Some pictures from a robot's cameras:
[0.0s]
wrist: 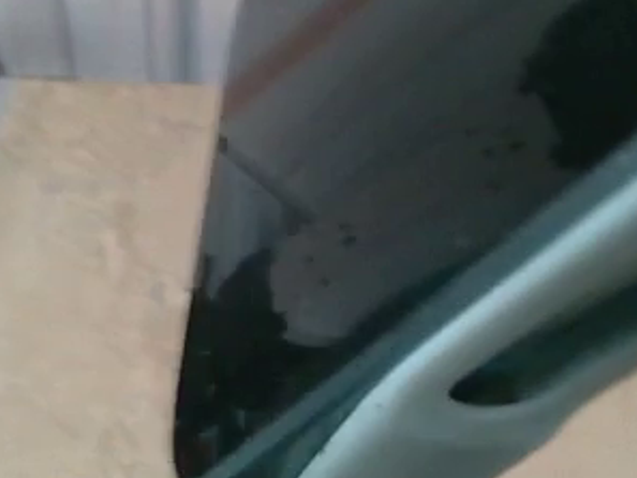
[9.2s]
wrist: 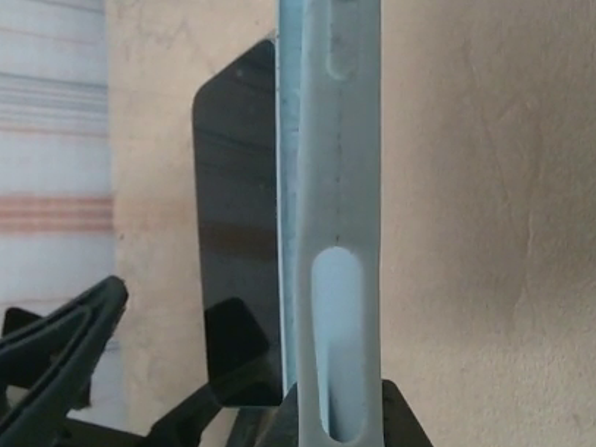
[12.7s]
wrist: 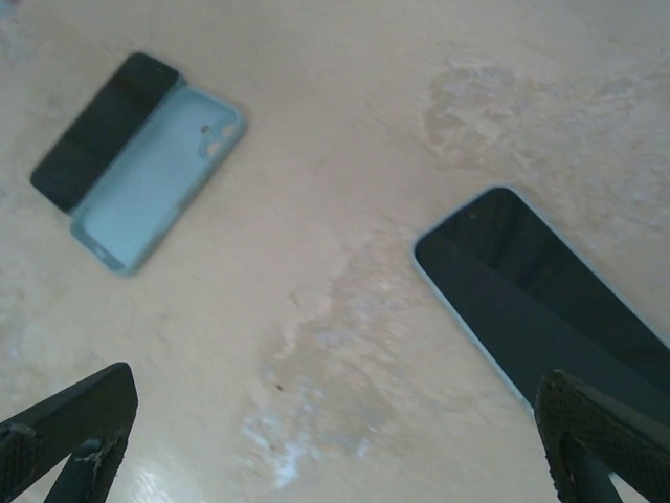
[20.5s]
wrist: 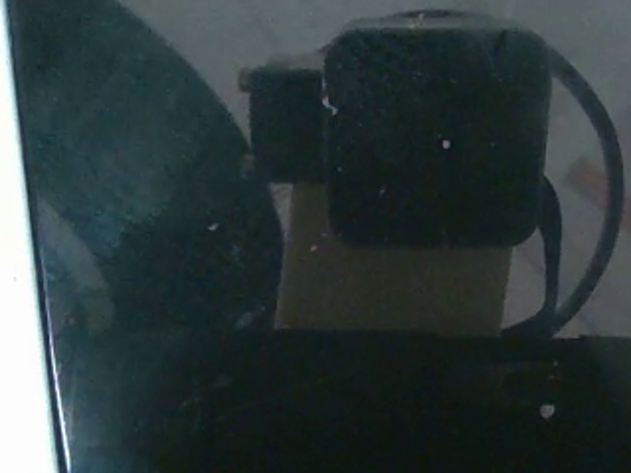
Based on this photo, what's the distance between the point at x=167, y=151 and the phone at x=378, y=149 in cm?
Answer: 2.0 cm.
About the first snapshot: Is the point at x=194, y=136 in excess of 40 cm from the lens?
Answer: Yes.
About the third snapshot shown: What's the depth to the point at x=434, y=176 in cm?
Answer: 26.7 cm.
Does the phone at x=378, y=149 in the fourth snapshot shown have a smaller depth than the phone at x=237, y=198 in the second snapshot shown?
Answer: Yes.
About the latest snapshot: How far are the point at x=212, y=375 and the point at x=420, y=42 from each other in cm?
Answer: 3.8 cm.
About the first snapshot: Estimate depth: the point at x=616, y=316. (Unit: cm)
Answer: 6.0 cm.
